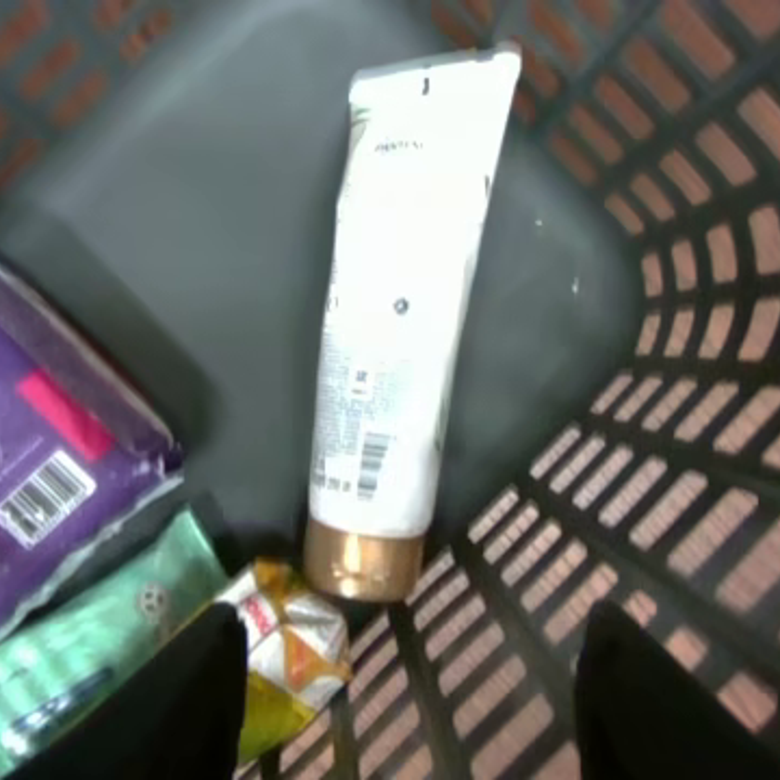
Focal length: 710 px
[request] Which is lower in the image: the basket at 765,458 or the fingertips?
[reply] the fingertips
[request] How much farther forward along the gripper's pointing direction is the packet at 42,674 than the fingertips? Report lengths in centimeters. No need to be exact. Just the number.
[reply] 13
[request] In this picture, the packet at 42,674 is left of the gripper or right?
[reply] left
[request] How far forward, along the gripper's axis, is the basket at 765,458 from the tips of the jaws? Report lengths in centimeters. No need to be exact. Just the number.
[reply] 9
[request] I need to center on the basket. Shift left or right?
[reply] right
